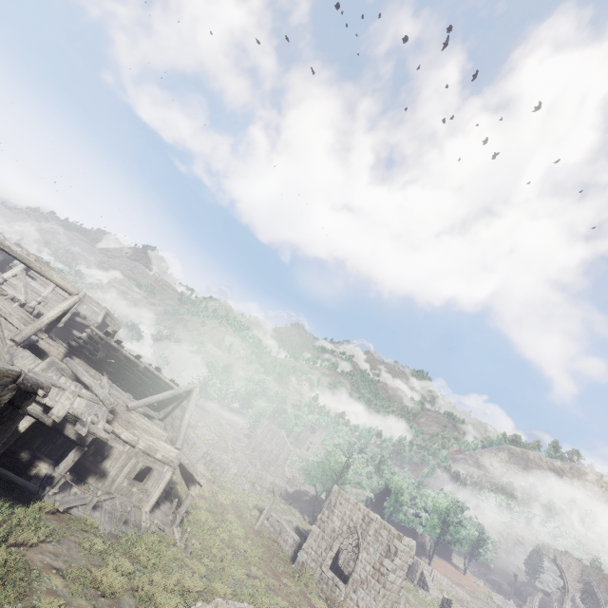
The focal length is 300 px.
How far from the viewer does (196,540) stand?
55.1 ft

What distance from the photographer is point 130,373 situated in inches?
835

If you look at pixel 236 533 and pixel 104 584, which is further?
pixel 236 533

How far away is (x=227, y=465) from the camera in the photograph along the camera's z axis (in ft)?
110

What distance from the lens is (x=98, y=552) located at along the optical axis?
10.3 meters

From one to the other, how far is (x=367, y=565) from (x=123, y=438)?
53.6 feet

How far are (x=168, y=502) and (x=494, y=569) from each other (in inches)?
3630

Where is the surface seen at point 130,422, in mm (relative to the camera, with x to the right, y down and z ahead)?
(-8853, 6040, 15523)

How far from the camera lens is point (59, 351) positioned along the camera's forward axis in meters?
19.1

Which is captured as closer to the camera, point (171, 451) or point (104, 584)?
point (104, 584)

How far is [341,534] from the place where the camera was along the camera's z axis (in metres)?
20.5

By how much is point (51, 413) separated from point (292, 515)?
105ft

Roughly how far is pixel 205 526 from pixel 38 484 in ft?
30.9

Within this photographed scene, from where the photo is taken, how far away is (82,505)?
12.7m

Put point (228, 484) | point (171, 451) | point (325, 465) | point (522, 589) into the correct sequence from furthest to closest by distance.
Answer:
1. point (522, 589)
2. point (325, 465)
3. point (228, 484)
4. point (171, 451)

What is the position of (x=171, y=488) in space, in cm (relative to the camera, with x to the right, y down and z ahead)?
(-845, 1179, 1939)

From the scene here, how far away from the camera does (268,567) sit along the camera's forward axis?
1880cm

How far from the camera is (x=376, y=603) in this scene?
17.3 m

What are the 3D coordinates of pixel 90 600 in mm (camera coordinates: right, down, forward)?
(-5248, 7305, 7480)

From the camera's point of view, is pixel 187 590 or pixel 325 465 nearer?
pixel 187 590

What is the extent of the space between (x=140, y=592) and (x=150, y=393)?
51.3 feet

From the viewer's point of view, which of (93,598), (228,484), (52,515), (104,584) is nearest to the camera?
(93,598)

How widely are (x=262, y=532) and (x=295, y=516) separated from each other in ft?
43.0
